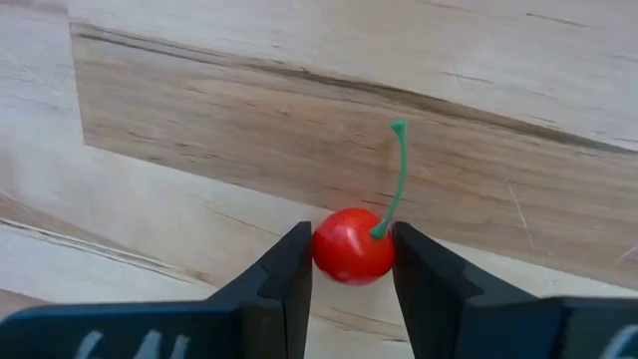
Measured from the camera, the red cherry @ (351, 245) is 9 centimetres away.
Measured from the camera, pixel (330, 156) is 10 centimetres away.
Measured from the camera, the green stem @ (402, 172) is 10 centimetres away.
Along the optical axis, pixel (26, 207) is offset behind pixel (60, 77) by 3 centimetres.
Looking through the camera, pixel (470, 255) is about 11 centimetres away.
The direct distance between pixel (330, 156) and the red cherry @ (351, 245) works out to 3 centimetres.
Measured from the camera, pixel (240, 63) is 9 centimetres away.
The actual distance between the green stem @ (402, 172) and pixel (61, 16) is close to 11 centimetres.
